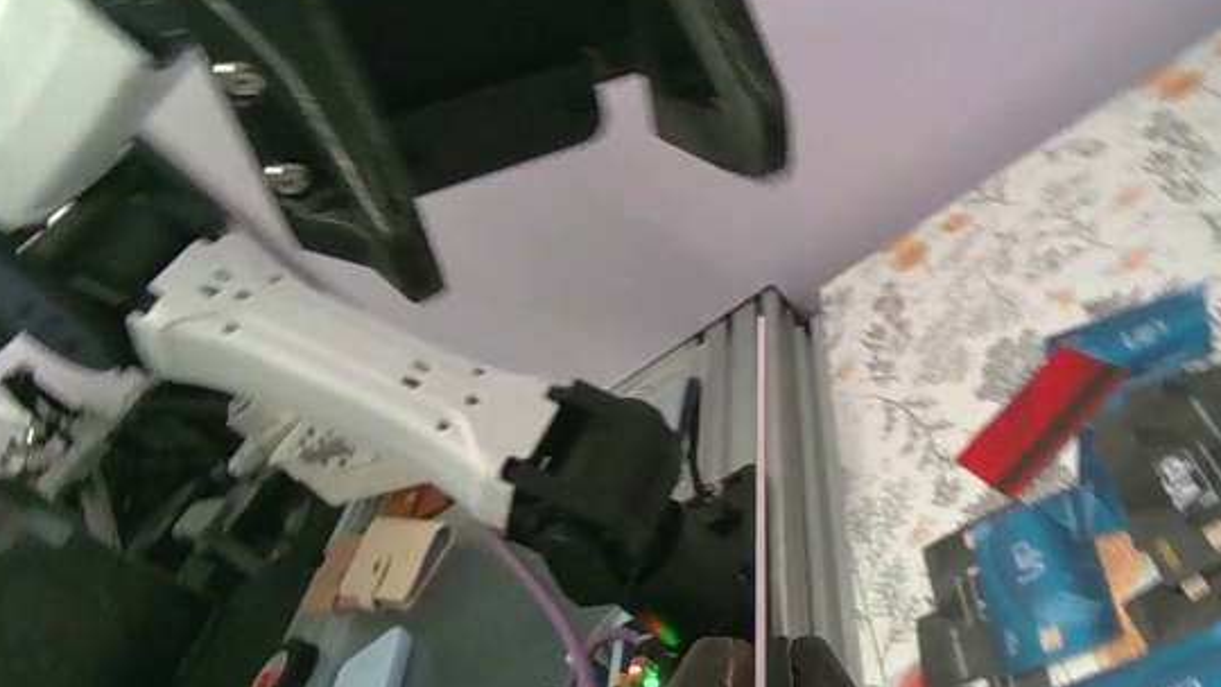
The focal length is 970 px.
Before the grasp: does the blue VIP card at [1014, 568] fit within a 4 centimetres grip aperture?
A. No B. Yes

A

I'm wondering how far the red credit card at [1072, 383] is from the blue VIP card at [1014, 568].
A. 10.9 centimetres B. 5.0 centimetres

A

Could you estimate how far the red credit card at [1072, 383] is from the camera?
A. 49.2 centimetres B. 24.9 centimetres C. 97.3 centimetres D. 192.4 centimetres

A

